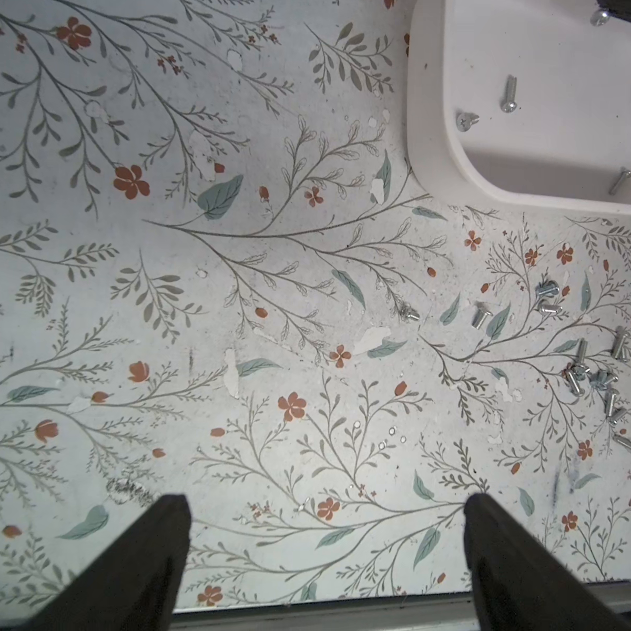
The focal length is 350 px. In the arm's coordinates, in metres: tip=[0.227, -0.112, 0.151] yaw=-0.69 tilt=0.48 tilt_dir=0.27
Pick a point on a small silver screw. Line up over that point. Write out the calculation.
Small silver screw: pixel (508, 106)
Spot straight below the gripper: (271, 375)
Error right in the image: about 0.178 m
Error up in the image: about 0.179 m
Image right, in the arm's axes = (cos(yaw), sin(yaw)) = (cos(-0.69), sin(-0.69)) = (0.771, -0.637)
Image up, in the arm's axes = (-sin(yaw), cos(yaw)) = (0.637, 0.771)
Move = error right * image right + error up * image up = 0.178 * (0.771, -0.637) + 0.179 * (0.637, 0.771) = (0.251, 0.025) m
Target = tip + move = (0.227, -0.112) + (0.251, 0.025) = (0.478, -0.087) m
Length of the move = sqrt(0.251^2 + 0.025^2) = 0.252 m
Already lined up (within 0.02 m)? 0.252 >= 0.02, so no
